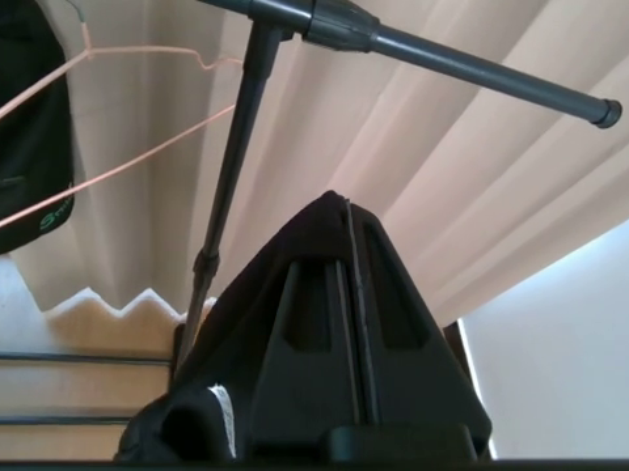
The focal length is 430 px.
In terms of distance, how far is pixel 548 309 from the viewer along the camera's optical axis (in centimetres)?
119.6

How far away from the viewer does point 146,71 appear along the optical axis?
666 millimetres

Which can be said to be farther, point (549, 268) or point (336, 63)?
point (549, 268)

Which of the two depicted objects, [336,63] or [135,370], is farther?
[135,370]

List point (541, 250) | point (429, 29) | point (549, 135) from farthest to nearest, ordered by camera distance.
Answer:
point (541, 250), point (549, 135), point (429, 29)

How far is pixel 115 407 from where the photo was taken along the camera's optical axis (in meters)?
1.136

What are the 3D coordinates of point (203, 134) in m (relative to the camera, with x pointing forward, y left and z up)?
(0.683, 0.180, 0.166)

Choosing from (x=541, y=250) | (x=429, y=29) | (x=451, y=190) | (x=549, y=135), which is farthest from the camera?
(x=541, y=250)

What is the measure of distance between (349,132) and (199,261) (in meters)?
0.343

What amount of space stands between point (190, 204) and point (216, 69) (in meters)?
0.329

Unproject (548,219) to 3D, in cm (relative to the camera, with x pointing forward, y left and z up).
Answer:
(100.8, -55.5, 4.0)

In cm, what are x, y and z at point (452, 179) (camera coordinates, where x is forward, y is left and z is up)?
(85.2, -27.6, 11.3)

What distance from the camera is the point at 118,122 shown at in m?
0.716

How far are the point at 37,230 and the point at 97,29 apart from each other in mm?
342

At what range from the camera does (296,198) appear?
88.1 centimetres

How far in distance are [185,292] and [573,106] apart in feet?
3.381

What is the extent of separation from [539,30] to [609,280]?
2.396 ft

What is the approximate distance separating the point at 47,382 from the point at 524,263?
53.19 inches

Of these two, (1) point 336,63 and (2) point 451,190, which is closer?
(1) point 336,63

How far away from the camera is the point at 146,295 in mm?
1310

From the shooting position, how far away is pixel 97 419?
3.618 ft

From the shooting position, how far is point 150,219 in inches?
39.41

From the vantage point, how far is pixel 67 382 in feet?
3.715
